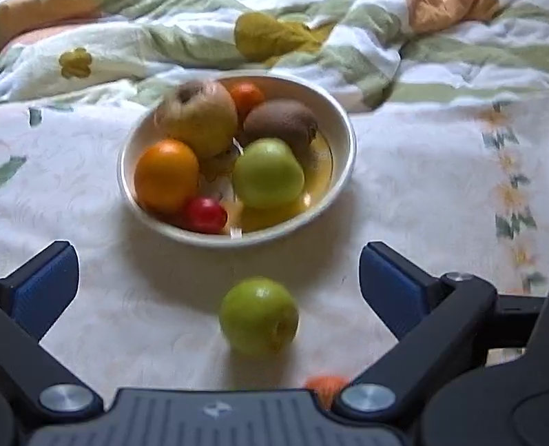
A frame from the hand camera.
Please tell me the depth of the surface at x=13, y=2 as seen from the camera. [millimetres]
907mm.

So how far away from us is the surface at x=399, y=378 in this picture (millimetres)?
68mm.

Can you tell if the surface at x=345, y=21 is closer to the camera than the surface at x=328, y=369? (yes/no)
No.

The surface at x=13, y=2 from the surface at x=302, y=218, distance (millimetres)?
903mm.

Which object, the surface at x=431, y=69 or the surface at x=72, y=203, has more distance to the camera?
The surface at x=431, y=69.

